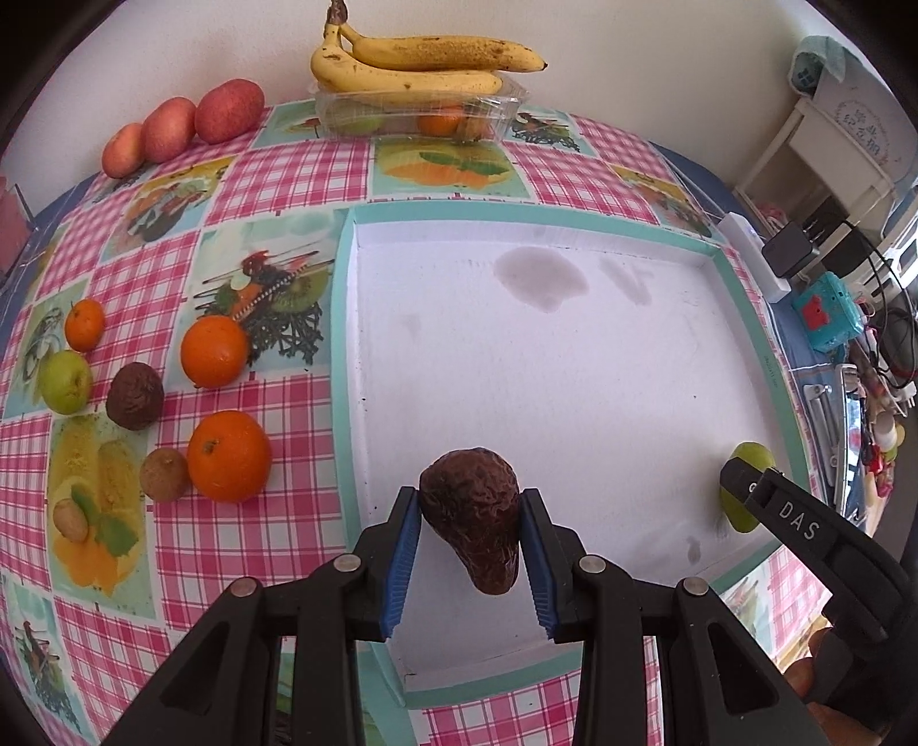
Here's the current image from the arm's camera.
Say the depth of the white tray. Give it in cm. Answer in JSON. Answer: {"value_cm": 17.9}
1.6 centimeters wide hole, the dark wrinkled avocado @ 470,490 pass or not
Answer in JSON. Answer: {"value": false}
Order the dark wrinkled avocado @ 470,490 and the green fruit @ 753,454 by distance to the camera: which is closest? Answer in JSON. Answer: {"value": "dark wrinkled avocado"}
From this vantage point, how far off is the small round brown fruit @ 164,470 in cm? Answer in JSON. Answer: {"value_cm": 10.9}
